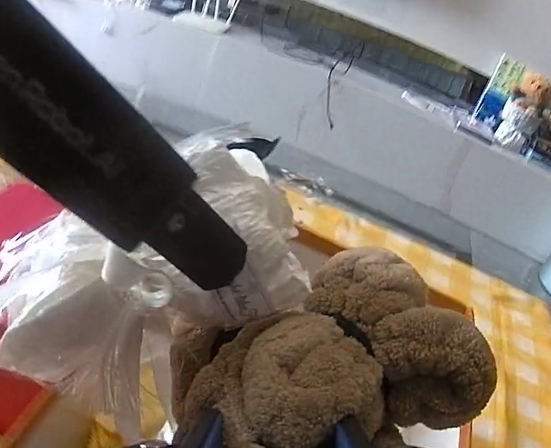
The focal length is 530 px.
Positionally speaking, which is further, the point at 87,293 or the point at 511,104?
the point at 511,104

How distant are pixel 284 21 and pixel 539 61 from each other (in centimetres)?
93.6

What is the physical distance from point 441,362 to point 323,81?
1.652m

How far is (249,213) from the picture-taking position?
170 mm

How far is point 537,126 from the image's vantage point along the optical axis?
5.499 ft

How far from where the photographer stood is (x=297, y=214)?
0.637 meters

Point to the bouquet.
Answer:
(147,289)

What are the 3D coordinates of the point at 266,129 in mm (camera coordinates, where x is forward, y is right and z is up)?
(1823, -31, 328)

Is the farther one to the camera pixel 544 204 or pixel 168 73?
pixel 168 73

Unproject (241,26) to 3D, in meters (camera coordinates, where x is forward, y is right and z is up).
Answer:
(1.860, -0.125, 0.730)

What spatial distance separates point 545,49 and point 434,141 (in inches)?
22.40

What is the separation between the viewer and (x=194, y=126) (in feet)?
5.827

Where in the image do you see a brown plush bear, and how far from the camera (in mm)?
(323, 360), 128 mm

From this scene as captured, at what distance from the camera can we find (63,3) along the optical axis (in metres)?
1.810

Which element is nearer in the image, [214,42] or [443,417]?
[443,417]

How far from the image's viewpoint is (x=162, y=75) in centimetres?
184.2

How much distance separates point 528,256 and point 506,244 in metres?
0.096

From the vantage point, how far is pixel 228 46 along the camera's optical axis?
5.699ft

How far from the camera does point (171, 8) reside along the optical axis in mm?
1854
